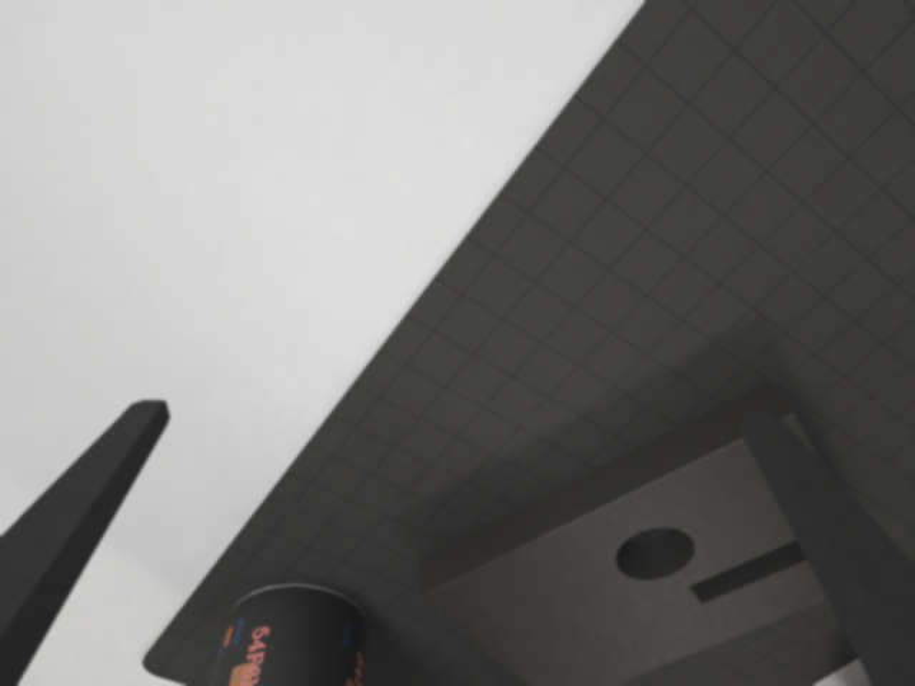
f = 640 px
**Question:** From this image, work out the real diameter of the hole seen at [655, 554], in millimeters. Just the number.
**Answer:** 27

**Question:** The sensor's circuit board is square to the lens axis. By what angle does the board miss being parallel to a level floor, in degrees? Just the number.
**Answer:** 33

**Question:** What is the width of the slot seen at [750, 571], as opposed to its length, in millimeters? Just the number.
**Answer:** 13

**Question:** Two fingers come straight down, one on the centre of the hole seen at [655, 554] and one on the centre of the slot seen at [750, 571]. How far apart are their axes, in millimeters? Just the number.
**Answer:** 37

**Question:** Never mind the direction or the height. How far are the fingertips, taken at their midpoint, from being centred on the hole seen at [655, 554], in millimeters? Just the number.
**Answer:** 123

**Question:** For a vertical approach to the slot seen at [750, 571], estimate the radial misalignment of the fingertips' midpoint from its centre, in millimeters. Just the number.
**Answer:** 154

